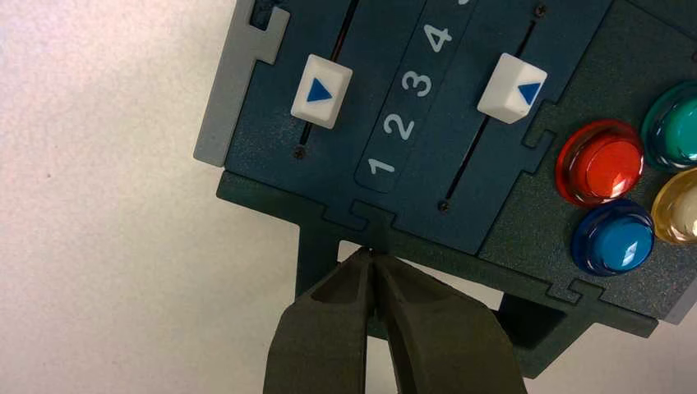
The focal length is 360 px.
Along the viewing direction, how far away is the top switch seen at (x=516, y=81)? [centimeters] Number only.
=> 10.4
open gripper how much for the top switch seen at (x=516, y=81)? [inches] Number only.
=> 0.6
